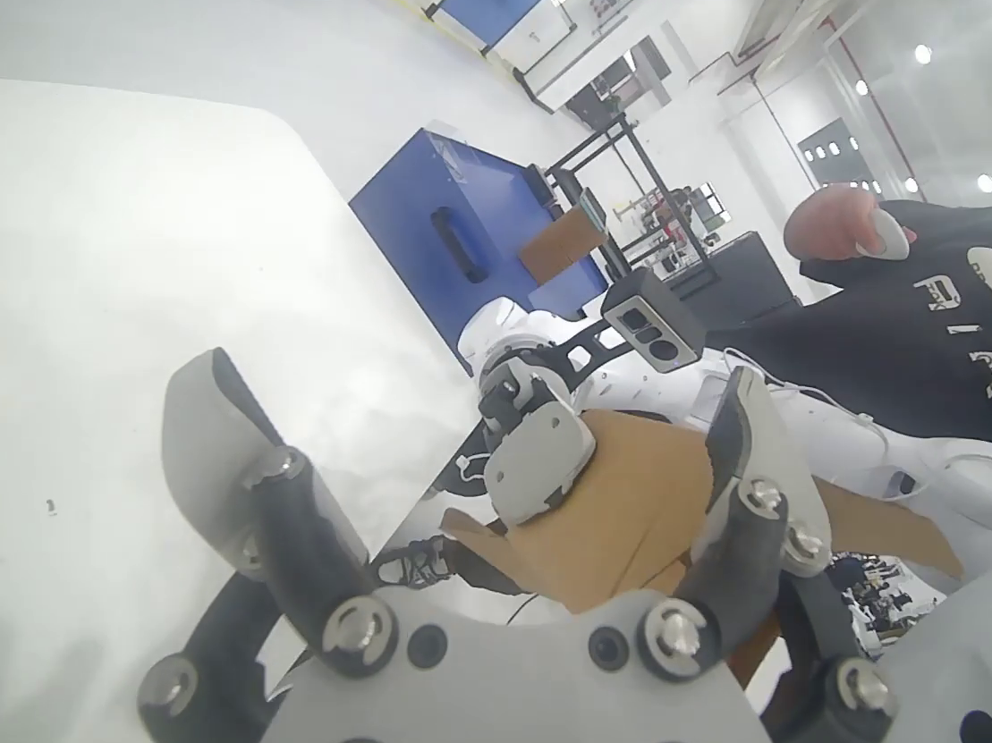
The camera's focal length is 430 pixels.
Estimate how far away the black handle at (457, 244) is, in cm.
71.8
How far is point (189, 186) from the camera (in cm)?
47.8
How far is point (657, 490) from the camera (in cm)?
15.7
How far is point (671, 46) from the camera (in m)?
6.552
